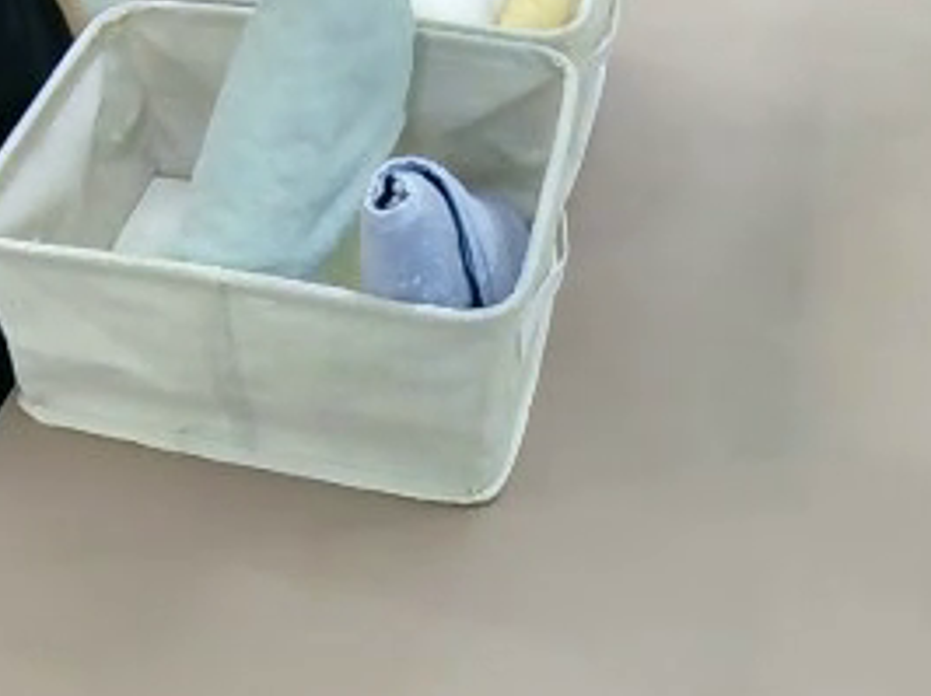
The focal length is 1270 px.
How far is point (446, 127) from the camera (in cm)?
71.9
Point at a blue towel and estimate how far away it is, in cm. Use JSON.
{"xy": [439, 246], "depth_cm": 55.1}
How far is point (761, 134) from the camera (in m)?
0.815
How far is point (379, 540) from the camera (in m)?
0.654
